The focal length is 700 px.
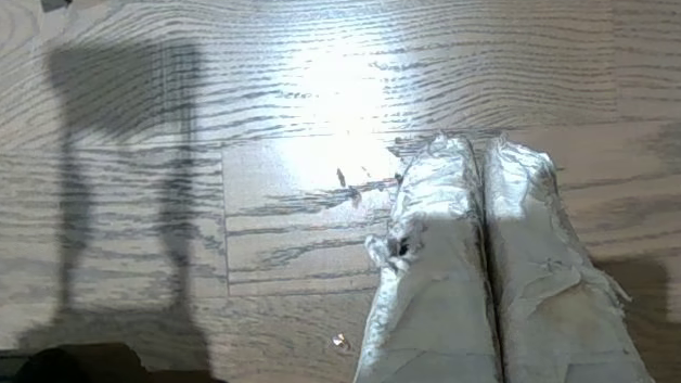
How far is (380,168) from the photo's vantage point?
577 millimetres

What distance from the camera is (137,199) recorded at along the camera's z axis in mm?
610

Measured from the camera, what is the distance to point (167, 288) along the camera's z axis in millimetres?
605

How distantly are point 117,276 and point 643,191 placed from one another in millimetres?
441

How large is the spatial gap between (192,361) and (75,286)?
0.389 ft

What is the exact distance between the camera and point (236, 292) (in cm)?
59.5

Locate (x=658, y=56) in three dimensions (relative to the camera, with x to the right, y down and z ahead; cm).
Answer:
(25.5, -10.8, 53.9)

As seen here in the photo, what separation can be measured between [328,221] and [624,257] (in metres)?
0.243

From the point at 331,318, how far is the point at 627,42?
329 millimetres

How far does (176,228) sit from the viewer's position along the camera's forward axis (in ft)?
1.982

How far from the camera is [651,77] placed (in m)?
0.540

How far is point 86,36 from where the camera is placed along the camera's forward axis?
61.8cm

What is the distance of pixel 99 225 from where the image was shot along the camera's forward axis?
24.20 inches

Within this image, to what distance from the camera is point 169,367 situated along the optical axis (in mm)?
605

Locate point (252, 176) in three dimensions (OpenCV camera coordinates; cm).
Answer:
(-7.2, -1.2, 59.4)

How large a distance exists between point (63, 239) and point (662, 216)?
19.59 inches

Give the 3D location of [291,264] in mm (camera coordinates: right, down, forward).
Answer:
(-40, 61, 588)

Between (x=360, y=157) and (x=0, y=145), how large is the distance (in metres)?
0.309
